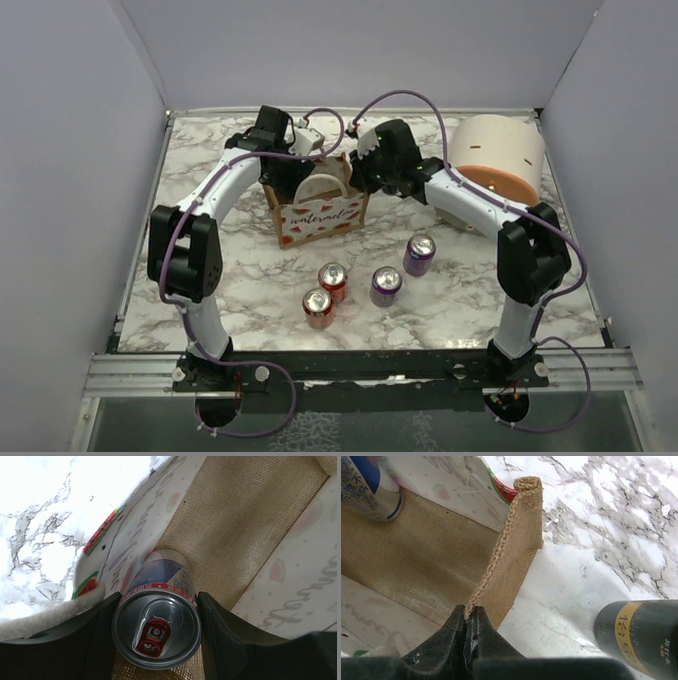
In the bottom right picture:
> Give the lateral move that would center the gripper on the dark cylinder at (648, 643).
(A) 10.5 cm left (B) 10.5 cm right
(B)
